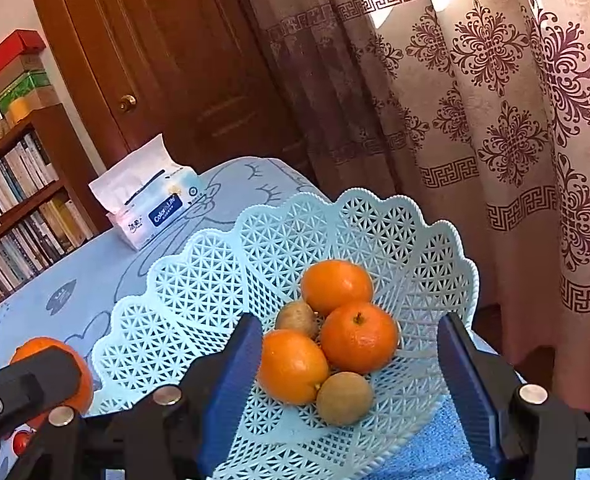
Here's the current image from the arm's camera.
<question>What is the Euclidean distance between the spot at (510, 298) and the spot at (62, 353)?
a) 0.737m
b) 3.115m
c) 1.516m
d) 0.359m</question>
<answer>a) 0.737m</answer>
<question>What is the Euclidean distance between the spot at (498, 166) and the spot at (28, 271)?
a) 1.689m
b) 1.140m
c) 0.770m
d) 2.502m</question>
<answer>a) 1.689m</answer>
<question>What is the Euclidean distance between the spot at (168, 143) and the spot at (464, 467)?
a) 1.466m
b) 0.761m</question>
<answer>a) 1.466m</answer>
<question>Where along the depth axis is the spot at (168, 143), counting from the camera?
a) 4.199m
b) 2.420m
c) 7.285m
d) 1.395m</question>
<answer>d) 1.395m</answer>
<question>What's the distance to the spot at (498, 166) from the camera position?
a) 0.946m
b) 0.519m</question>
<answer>b) 0.519m</answer>
